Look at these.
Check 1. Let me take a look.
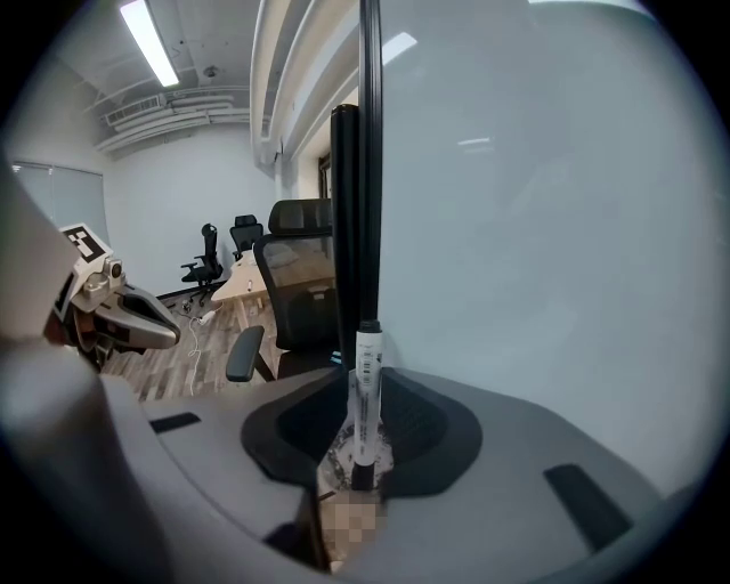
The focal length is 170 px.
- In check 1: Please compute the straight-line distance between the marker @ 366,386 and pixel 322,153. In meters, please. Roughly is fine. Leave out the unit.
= 2.29
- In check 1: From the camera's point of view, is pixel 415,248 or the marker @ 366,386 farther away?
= marker @ 366,386
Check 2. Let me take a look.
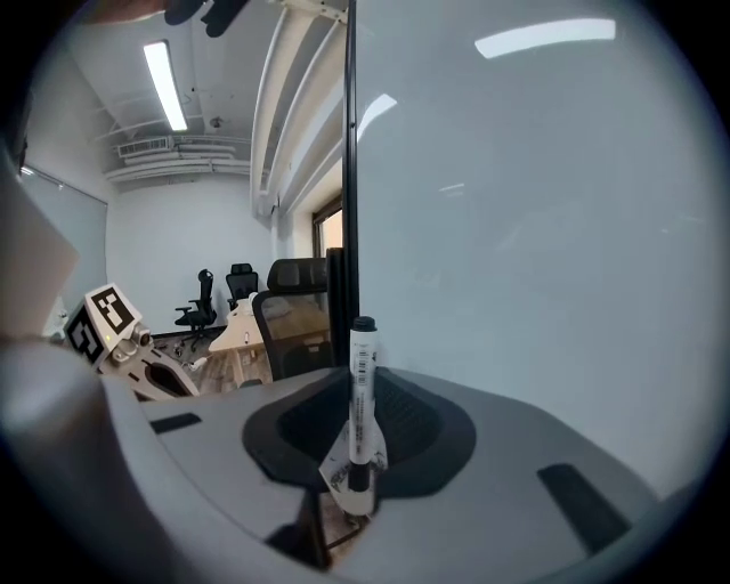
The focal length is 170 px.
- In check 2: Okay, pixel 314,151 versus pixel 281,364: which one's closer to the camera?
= pixel 281,364
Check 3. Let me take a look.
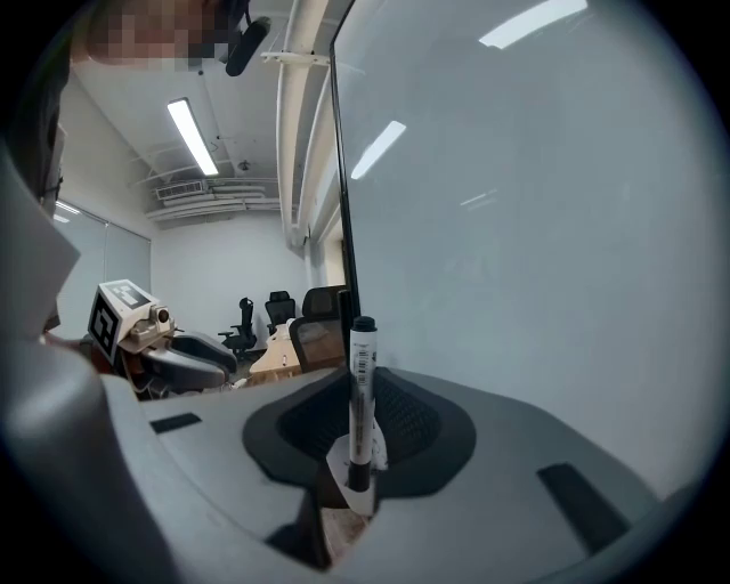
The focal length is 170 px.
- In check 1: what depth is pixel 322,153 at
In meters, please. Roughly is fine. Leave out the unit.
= 1.66
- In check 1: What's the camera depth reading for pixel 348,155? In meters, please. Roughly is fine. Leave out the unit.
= 0.09
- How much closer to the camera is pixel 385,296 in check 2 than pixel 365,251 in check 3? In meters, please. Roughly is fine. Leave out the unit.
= 0.03
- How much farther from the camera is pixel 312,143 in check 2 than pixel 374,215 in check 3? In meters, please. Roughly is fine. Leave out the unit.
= 0.87
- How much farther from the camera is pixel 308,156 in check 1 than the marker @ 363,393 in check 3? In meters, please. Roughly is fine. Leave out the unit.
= 1.63
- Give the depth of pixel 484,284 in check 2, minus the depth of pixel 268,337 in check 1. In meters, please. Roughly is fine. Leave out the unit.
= -1.42
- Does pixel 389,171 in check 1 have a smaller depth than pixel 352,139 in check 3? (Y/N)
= Y
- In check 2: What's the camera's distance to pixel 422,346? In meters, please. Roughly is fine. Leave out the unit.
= 0.10
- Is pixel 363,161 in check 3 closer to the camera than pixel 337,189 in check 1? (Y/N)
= N
